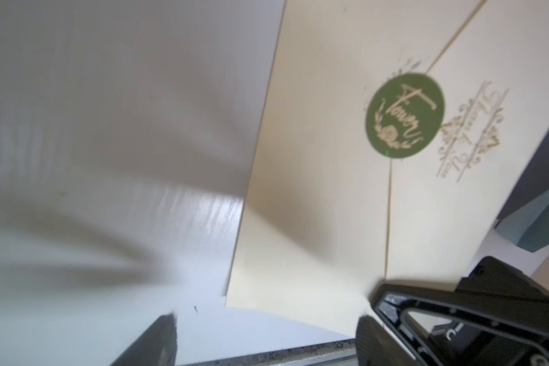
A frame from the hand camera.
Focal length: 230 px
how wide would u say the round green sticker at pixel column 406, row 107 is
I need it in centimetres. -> 3.2 cm
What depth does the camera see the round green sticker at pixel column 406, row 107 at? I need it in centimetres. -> 9.7 cm
